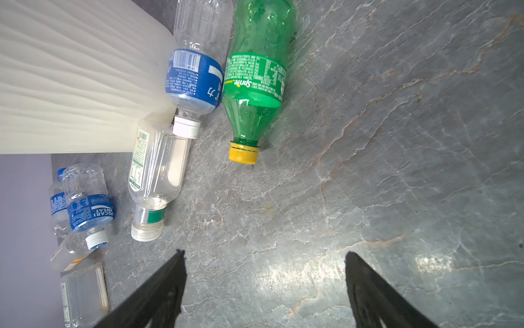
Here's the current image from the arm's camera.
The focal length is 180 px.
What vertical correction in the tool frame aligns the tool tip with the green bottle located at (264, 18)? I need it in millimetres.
118 mm up

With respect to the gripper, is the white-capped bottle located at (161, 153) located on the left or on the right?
Left

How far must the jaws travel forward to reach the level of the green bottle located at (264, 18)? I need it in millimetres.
139 mm

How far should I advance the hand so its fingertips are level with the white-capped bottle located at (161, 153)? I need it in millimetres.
155 mm

